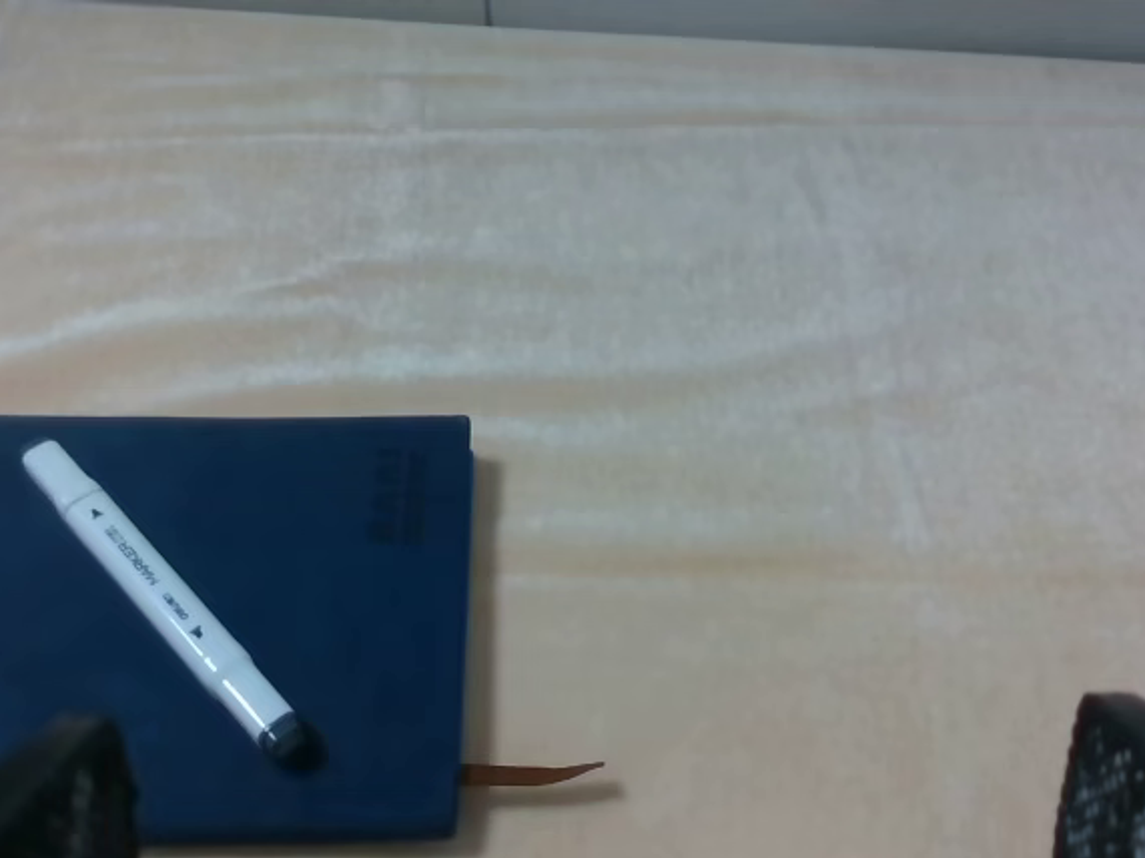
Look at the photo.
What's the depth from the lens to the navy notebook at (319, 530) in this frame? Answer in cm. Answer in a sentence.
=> The depth of the navy notebook at (319, 530) is 41.6 cm.
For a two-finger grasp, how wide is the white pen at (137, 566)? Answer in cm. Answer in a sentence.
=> The white pen at (137, 566) has a width of 1.4 cm.
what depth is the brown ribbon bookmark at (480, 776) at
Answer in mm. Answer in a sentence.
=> From where the picture was taken, the brown ribbon bookmark at (480, 776) is about 372 mm away.
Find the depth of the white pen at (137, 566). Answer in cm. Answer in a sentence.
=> From the lens, the white pen at (137, 566) is about 39.0 cm away.
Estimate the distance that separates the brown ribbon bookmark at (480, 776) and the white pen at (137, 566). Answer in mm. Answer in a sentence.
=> From the brown ribbon bookmark at (480, 776) to the white pen at (137, 566) it is 128 mm.
